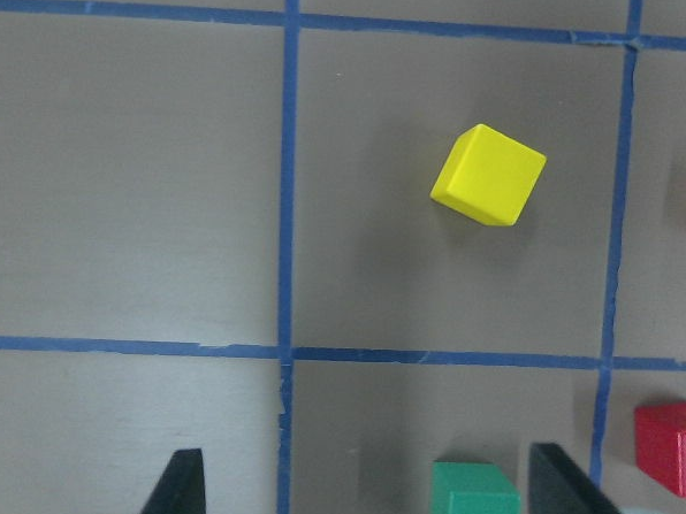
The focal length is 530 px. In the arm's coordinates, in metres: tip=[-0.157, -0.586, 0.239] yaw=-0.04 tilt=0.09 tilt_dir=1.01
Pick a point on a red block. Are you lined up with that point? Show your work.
Red block: at (658, 424)
Spot straight below the gripper: (326, 333)
Gap right in the picture ≈ 0.235 m
Gap up in the picture ≈ -0.069 m
Picture right, in the arm's axes = (cos(yaw), sin(yaw)) = (cos(-0.04), sin(-0.04)) = (0.999, -0.040)
Picture up, in the arm's axes = (-sin(yaw), cos(yaw)) = (0.040, 0.999)
Move = gap right × picture right + gap up × picture up = 0.235 × (0.999, -0.040) + (-0.069) × (0.040, 0.999) = (0.232, -0.078) m
Goal = tip + move = (-0.157, -0.586) + (0.232, -0.078) = (0.075, -0.664) m
Length of the move = √(0.232² + (-0.078)²) = 0.245 m
Lined up (within 0.02 m)? 0.245 ≥ 0.02, so no
